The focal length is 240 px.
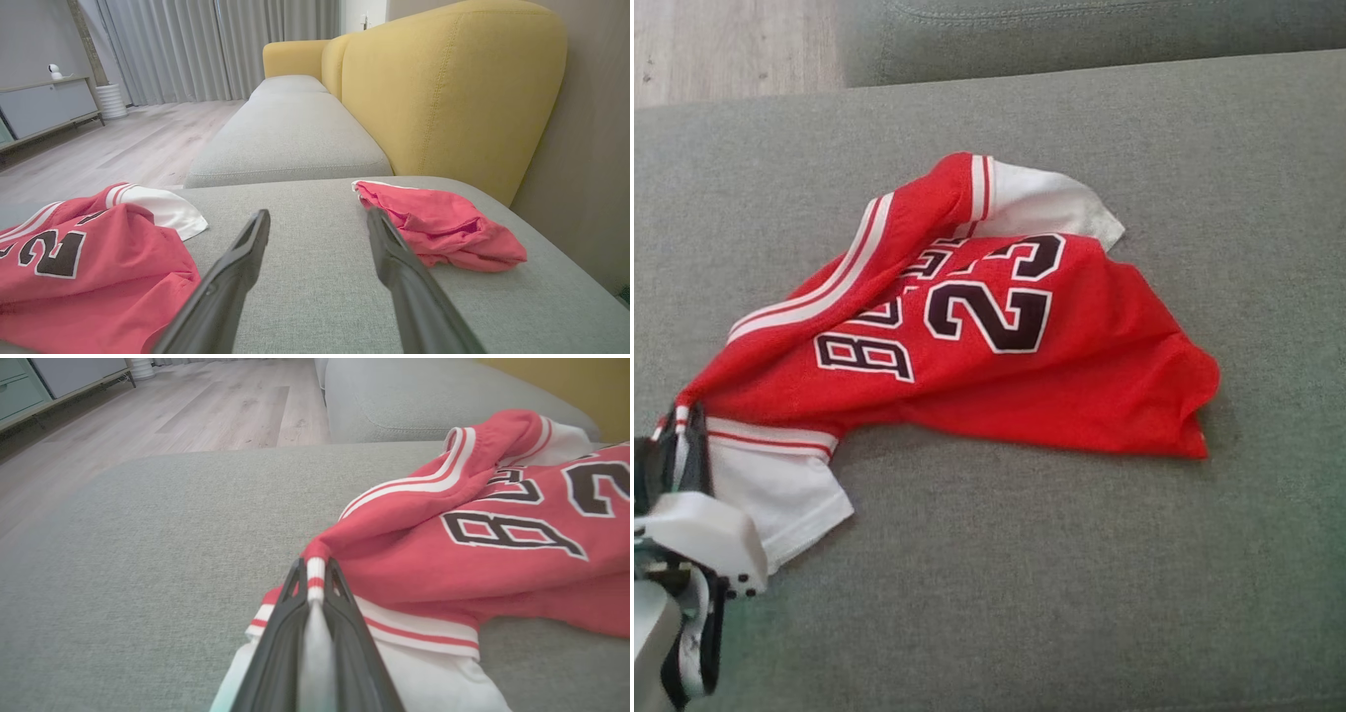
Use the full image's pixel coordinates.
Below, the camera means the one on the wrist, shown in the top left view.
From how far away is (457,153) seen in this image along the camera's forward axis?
21.60 inches

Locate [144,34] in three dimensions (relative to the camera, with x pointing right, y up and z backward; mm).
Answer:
(-2191, 2088, -2991)

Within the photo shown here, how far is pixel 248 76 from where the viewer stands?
131.80 inches

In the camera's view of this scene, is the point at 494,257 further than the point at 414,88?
No

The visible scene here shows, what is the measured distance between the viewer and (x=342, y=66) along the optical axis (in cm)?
143.7

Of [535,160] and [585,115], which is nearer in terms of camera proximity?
[585,115]

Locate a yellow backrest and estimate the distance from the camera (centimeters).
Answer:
(443,88), 48.8 centimeters

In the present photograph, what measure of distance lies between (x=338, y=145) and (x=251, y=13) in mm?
3300

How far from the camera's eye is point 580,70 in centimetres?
45.1

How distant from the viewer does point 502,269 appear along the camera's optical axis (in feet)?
0.83

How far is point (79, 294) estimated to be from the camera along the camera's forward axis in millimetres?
208

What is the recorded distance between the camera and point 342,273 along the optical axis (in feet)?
0.85

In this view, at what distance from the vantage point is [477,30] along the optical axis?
439 millimetres

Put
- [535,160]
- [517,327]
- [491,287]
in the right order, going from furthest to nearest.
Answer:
[535,160] → [491,287] → [517,327]

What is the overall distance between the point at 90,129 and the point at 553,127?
3.46 meters

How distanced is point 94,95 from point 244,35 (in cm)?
185.8

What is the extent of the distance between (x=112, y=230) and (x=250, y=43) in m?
3.65

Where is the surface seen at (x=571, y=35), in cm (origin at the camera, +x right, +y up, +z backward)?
(52.3, 33.2, -45.6)

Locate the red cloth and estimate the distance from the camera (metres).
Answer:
[443,226], 0.254 metres

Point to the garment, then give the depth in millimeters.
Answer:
(88, 266), 211 millimeters
